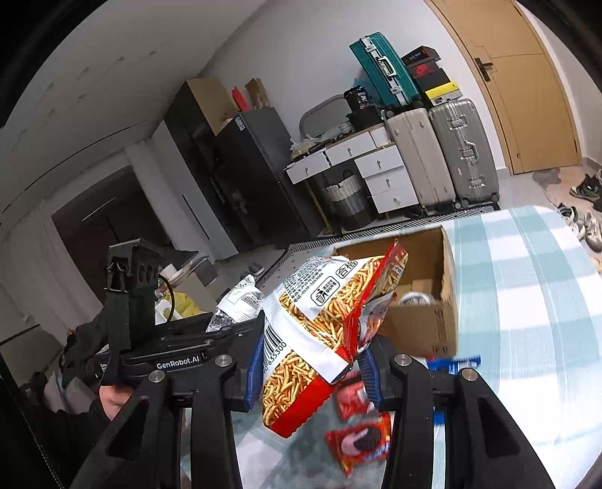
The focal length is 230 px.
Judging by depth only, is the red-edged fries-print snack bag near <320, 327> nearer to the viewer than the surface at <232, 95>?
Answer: yes
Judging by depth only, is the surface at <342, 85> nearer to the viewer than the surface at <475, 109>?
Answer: no
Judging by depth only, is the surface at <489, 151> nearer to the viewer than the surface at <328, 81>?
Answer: yes
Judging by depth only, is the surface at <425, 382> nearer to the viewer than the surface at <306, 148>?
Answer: yes
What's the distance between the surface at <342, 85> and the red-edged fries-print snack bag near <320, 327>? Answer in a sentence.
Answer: I get 2.52 meters.
